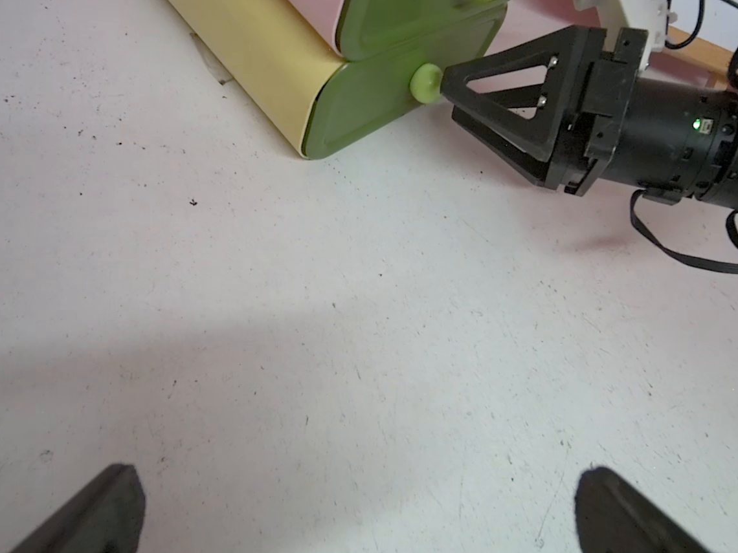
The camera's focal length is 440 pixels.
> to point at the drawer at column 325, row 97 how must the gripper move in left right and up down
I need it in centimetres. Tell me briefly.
The move is 2.3 cm to the left and 4.9 cm up.
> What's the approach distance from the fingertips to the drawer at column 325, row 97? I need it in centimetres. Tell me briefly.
17.9 cm ahead.
